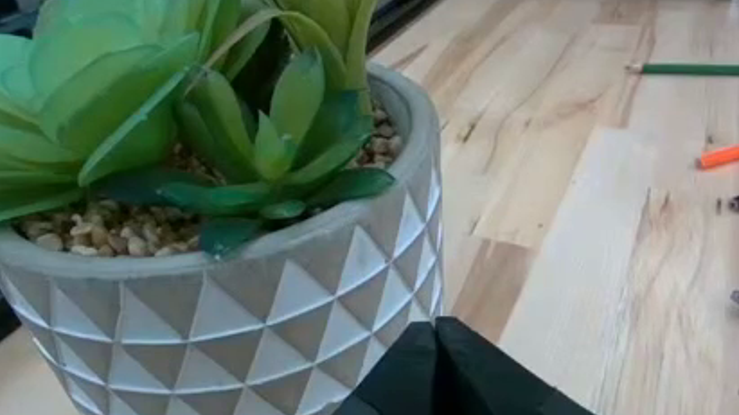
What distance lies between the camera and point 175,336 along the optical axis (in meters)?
0.125

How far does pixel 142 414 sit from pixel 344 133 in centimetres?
8.6

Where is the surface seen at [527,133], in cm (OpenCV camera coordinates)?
(11.1, -5.1, 41.2)

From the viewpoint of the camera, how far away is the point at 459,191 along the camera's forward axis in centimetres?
35.9

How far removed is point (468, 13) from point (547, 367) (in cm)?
49.3

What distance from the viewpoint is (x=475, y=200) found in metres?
0.350

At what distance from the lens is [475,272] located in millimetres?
295

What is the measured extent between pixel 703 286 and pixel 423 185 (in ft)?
0.635

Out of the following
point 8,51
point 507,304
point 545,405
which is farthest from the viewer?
point 507,304

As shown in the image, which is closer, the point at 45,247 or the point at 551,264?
the point at 45,247

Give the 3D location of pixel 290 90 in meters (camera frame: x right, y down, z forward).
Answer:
(-0.019, -0.028, 0.141)

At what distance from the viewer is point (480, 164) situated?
1.257 ft

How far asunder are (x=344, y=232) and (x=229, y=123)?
3.6 centimetres

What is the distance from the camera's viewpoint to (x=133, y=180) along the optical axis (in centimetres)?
13.4

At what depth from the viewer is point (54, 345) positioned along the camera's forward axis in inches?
5.39

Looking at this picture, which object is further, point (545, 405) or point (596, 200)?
point (596, 200)

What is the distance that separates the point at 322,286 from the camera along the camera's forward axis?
0.427 feet

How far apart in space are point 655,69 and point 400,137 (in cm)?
38.1

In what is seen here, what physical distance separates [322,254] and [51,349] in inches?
2.89

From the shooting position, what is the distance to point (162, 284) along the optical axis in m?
0.118

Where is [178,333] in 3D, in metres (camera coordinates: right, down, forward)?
(-0.041, 0.027, 0.125)

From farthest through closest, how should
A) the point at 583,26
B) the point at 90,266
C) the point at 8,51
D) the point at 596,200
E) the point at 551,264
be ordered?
the point at 583,26, the point at 596,200, the point at 551,264, the point at 8,51, the point at 90,266

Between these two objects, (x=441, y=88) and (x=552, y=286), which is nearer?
(x=552, y=286)
